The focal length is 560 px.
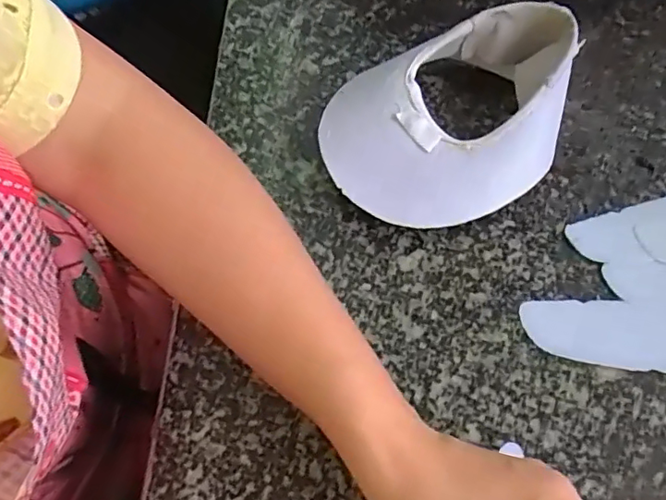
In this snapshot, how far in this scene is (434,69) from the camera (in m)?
0.36

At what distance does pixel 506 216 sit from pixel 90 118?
8.50 inches

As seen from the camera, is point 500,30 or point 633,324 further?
point 500,30

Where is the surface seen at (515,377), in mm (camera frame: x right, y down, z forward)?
(96, 67, 285)

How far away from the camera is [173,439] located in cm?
29.6

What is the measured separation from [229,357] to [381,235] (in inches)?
4.20

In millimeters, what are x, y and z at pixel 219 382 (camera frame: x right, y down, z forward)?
(-57, 69, 303)

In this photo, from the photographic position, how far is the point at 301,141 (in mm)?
356

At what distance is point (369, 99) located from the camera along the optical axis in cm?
32.6

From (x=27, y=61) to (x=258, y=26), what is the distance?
207mm

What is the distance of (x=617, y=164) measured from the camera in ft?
1.07

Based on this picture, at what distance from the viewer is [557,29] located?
31.5 centimetres

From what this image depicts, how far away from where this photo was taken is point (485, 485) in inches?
8.27

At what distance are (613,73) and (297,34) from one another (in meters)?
0.21

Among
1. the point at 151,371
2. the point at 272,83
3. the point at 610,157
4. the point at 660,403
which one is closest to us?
the point at 660,403

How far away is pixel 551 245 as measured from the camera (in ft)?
1.02

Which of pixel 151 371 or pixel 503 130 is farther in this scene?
pixel 151 371

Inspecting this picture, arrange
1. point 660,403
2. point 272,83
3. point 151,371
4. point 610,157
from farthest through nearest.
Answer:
point 151,371
point 272,83
point 610,157
point 660,403

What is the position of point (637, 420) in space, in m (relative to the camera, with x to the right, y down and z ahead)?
(0.156, 0.087, 0.269)

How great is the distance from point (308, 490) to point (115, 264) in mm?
233

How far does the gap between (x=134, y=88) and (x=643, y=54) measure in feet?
1.04

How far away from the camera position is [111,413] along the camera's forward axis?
373mm

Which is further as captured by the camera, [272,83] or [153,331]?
[153,331]
